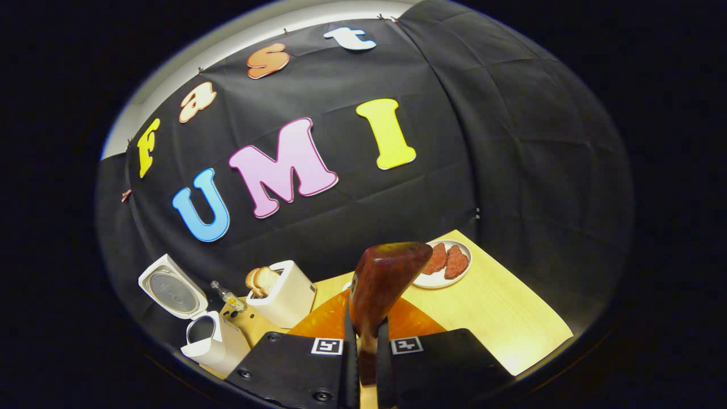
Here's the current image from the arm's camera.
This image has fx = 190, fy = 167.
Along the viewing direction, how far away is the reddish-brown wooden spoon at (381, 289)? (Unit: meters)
Approximately 0.069m.
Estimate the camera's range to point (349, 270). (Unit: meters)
I'd say 0.724m.
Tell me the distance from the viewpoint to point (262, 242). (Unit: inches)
Looks like 24.7in.
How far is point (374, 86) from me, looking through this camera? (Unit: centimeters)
It's about 54.5cm away.
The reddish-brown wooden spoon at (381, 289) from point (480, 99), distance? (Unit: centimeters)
Approximately 82.6cm.
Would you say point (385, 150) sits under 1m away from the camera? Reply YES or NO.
YES.
